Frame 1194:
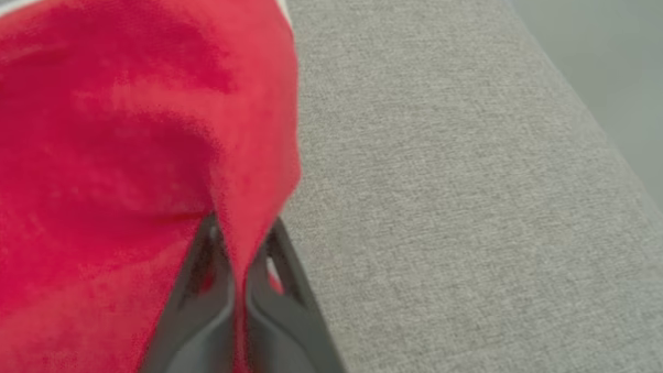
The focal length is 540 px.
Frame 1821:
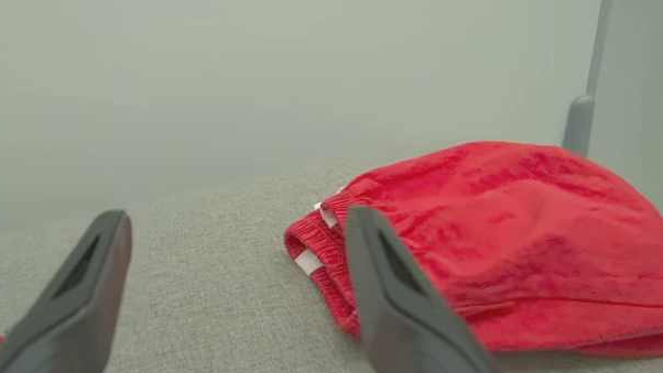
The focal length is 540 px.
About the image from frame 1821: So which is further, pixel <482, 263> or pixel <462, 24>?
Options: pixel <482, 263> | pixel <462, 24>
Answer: pixel <462, 24>
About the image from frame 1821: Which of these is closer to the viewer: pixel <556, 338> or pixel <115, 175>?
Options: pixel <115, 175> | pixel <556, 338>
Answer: pixel <556, 338>
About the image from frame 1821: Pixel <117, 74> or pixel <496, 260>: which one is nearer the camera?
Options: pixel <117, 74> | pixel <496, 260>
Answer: pixel <496, 260>
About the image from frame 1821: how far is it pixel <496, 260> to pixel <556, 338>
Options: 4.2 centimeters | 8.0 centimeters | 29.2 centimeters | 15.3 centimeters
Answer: 4.2 centimeters
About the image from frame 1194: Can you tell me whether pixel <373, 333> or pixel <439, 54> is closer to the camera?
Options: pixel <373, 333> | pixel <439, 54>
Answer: pixel <373, 333>
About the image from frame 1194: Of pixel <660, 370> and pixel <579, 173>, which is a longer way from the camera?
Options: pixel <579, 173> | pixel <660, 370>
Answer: pixel <579, 173>
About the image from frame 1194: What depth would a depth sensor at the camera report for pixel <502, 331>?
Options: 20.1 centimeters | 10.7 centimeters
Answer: 20.1 centimeters
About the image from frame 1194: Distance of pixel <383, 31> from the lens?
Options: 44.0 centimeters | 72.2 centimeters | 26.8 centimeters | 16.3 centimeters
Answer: 26.8 centimeters
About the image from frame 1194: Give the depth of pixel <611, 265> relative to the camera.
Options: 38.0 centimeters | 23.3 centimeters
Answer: 23.3 centimeters
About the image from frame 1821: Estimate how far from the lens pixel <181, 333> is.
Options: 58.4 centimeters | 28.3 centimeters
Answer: 28.3 centimeters
